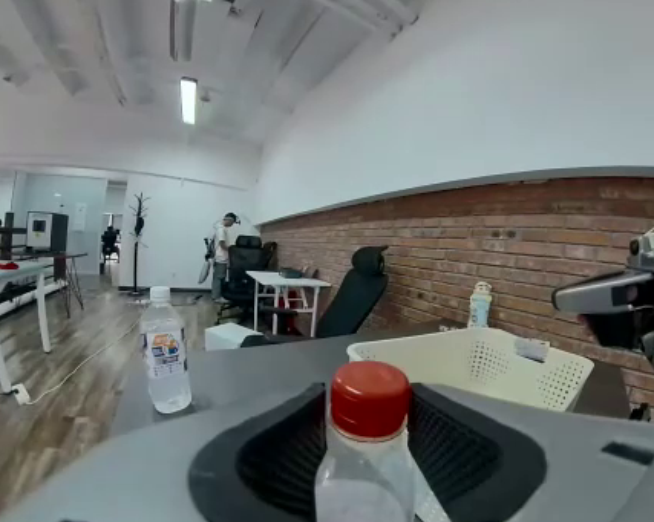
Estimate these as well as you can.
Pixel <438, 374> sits 0.38m from the camera.
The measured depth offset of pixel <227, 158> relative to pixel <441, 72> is 3.41m.
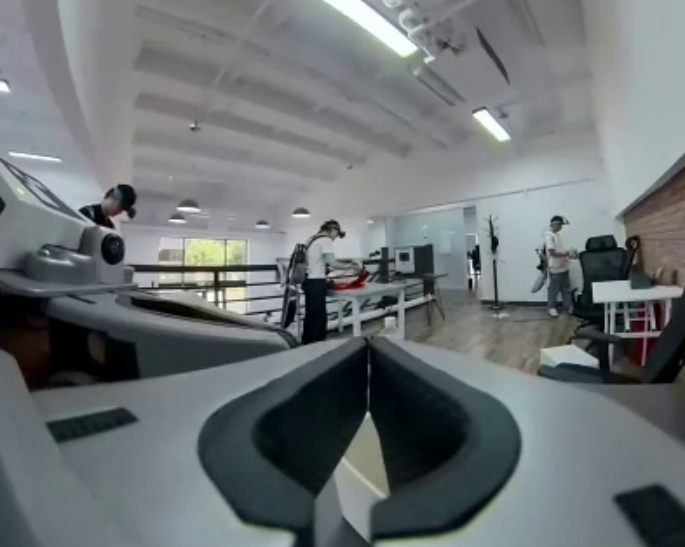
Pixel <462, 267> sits 5.09m from the camera.
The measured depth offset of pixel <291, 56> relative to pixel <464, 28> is 0.92m.
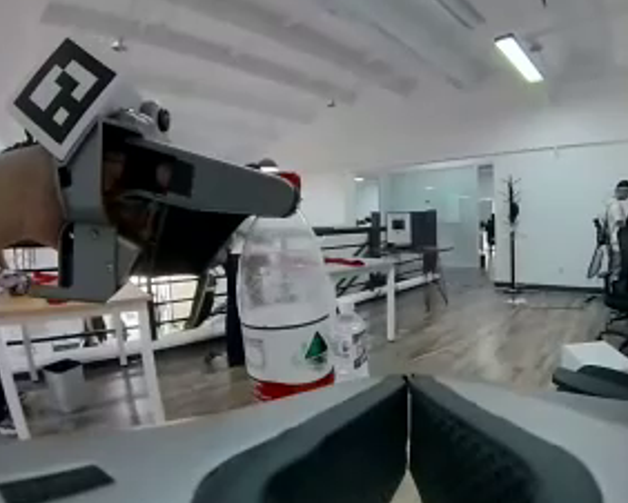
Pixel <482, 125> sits 4.60m from the camera.
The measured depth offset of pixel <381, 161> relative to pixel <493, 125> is 1.43m.
